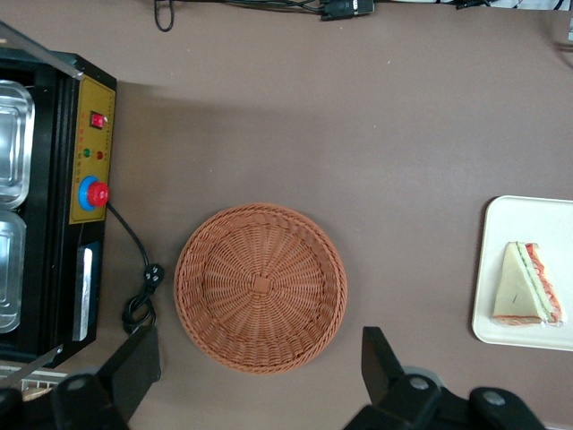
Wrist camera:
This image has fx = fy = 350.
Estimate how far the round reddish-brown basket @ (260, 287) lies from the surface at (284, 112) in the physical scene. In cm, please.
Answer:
roughly 31.4 cm
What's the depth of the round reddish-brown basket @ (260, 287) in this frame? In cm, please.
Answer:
62.1 cm from the camera.
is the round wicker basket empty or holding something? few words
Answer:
It's empty.
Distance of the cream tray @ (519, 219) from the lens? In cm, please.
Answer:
The cream tray @ (519, 219) sits about 60.7 cm away.
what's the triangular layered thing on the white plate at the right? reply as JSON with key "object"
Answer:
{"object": "sandwich"}
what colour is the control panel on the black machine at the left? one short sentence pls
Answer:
The control panel is yellow.
